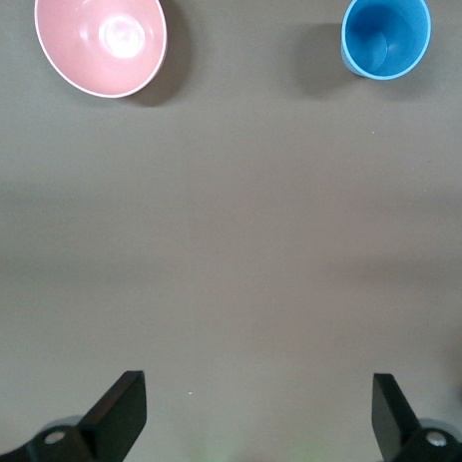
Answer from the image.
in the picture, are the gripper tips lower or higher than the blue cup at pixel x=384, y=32 The gripper tips are lower in the picture.
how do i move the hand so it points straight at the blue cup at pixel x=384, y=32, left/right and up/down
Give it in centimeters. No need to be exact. Shift 12 cm right and 27 cm up.
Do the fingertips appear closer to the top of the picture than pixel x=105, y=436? Yes.
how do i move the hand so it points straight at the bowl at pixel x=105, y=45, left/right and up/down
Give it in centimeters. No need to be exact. Shift 20 cm left and 25 cm up.
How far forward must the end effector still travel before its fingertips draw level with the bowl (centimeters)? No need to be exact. It's 31 cm.
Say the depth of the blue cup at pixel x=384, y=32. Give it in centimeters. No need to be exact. The camera is 44 cm from the blue cup at pixel x=384, y=32.
